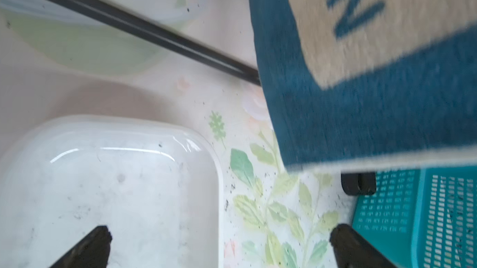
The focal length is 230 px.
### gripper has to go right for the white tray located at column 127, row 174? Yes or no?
No.

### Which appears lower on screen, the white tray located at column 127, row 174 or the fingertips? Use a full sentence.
In the frame, the fingertips appear lower than the white tray located at column 127, row 174.

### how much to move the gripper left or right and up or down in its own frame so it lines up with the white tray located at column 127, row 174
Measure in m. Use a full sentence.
To center the white tray located at column 127, row 174 on the tool axis, the gripper moves 0.098 m left and 0.073 m down.

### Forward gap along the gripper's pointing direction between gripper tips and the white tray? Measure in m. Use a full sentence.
The approach-axis offset between the TCP and the white tray is 0.118 m.

